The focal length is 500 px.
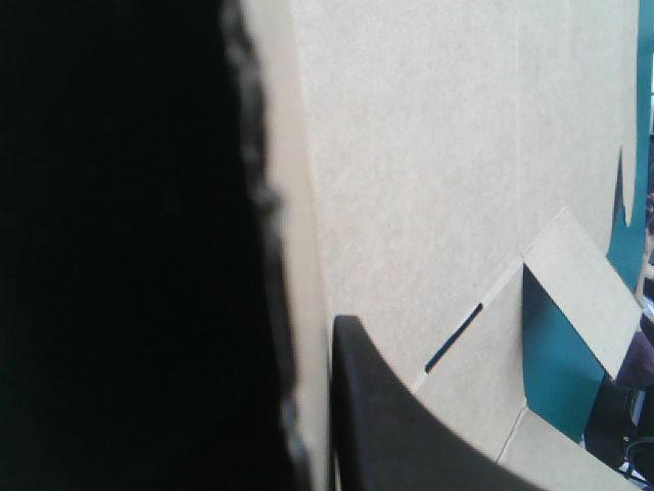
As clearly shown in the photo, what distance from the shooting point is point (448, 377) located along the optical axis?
244 millimetres

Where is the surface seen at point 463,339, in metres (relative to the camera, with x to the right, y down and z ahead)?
(0.070, 0.060, 0.254)

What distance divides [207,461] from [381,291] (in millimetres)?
129

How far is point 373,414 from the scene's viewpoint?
0.076 metres

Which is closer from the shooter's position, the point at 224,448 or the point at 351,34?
the point at 224,448

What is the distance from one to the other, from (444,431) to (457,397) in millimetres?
198

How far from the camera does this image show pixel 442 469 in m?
0.062

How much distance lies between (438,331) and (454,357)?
0.028 m

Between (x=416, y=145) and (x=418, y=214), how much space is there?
0.091 feet

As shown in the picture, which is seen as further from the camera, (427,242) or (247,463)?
(427,242)

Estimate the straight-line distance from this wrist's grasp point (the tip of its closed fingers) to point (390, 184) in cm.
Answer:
8.4

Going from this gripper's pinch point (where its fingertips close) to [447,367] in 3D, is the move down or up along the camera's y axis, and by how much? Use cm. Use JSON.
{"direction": "down", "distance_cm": 3.9}

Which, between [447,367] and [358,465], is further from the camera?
[447,367]

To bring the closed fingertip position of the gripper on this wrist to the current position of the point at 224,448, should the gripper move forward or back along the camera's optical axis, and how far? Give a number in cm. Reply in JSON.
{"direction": "back", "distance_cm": 5.3}

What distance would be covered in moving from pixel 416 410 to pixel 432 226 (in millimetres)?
144

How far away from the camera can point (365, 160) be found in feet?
0.566

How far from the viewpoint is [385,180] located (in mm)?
183

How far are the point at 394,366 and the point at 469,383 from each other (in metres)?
0.086

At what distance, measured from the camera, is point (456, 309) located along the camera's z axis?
0.241m

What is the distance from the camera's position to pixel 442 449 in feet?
0.219

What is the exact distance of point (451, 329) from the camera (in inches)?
9.45

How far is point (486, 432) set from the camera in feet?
0.956

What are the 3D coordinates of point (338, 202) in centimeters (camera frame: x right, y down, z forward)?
(0.5, -0.6, 16.3)

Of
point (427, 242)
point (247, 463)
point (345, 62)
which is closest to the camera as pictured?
point (247, 463)

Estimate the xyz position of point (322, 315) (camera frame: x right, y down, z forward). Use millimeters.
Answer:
(0, 30, 160)

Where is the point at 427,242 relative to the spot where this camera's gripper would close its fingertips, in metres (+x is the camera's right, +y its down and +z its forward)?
(0.043, -0.022, 0.093)

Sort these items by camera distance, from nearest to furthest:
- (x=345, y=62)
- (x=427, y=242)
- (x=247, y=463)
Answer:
(x=247, y=463) → (x=345, y=62) → (x=427, y=242)
